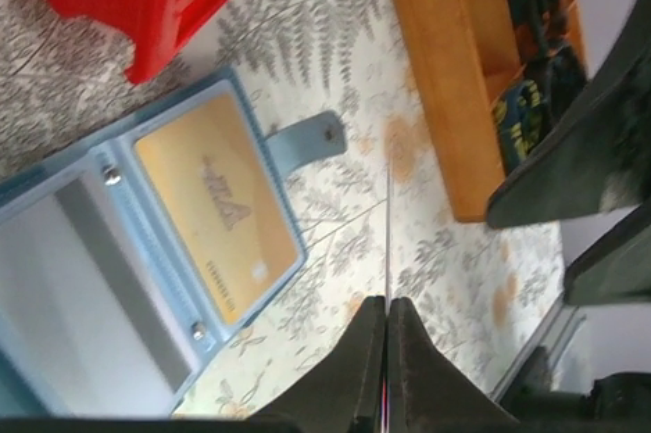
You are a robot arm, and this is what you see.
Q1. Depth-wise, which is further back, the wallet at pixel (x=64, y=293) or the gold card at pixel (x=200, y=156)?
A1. The gold card

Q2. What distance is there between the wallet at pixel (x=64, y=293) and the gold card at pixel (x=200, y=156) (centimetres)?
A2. 7.8 centimetres

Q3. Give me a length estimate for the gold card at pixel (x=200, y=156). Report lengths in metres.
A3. 0.084 metres

